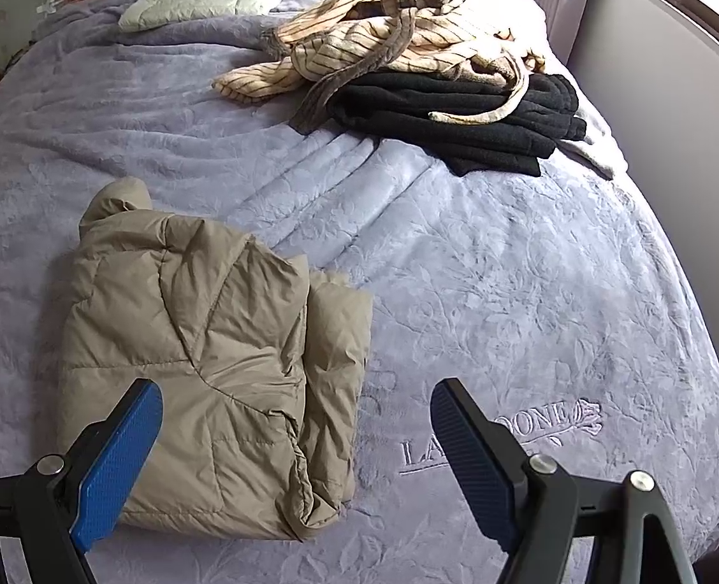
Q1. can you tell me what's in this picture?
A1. a two-fingered gripper is over a bed with a greyish-purple cover, with a folded tan quilted item on the left and a pile of striped and black clothes or fabric towards the back.

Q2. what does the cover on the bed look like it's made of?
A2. it looks like a soft, plush fleece or velvet-like fabric.

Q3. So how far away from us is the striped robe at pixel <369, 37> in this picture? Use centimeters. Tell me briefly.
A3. 55.3 cm, roughly.

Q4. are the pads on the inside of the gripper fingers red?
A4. no, the pads on the gripper fingers are blue.

